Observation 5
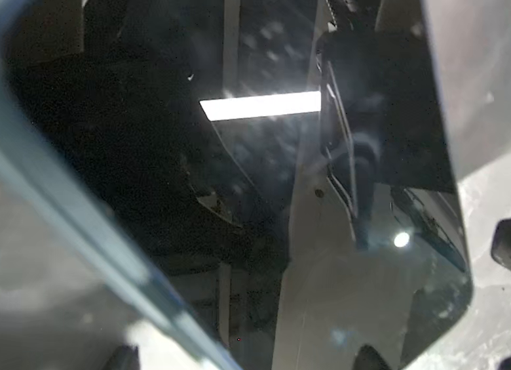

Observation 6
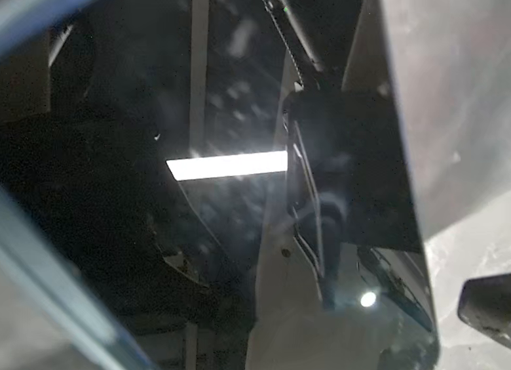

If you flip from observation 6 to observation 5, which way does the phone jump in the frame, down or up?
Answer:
up
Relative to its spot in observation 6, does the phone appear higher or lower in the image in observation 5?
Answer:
higher
